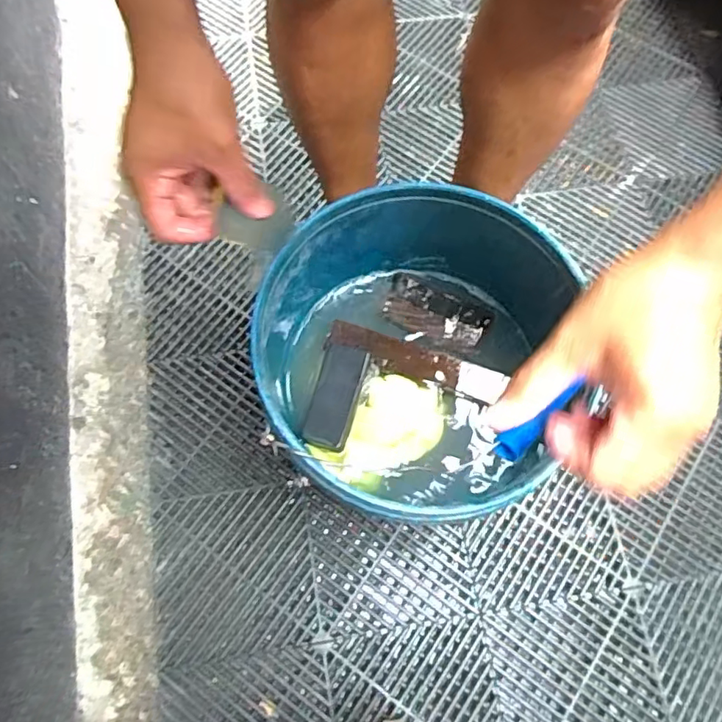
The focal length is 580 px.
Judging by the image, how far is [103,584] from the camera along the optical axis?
0.76m

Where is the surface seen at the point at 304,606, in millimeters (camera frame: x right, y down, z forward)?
(-72, 312, 735)

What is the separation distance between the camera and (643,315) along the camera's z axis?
29.0 centimetres

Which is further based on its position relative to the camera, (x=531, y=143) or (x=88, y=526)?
(x=88, y=526)

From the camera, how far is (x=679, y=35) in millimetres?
1064

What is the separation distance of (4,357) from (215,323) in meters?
0.28

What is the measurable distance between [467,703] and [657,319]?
60.2 cm

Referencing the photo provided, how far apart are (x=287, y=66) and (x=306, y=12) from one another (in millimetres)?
75

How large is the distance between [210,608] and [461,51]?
991mm

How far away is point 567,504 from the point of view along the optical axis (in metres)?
0.78

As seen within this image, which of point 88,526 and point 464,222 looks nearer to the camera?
point 464,222

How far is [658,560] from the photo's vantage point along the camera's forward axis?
0.76 meters

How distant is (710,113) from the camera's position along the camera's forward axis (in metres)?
1.01

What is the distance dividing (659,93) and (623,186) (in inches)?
8.71

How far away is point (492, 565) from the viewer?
753 mm

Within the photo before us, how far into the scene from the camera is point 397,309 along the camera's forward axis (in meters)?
0.67

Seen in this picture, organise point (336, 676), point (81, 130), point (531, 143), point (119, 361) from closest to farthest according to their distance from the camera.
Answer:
point (531, 143) < point (336, 676) < point (119, 361) < point (81, 130)

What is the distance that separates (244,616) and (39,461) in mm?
319

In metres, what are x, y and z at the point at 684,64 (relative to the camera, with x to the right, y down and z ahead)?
(0.582, -0.533, 1.040)

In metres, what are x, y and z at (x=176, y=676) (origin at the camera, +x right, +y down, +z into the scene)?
(-0.227, 0.389, 0.714)

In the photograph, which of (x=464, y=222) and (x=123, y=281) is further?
(x=123, y=281)

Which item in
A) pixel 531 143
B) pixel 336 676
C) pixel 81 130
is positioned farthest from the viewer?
pixel 81 130

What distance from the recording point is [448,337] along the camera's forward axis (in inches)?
26.09
